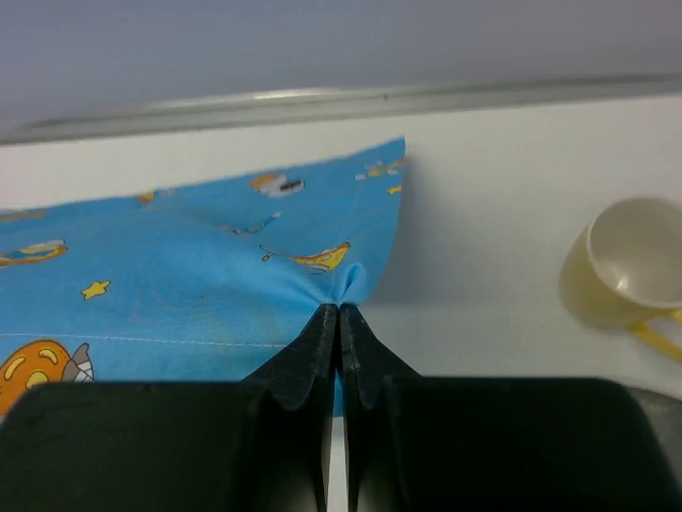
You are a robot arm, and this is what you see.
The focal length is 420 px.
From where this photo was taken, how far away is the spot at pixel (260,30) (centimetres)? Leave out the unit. 42.0
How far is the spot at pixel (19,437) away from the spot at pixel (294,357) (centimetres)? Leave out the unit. 6.4
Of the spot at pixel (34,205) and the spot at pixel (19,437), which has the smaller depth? spot at pixel (19,437)
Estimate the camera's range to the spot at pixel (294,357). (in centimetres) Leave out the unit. 9.4
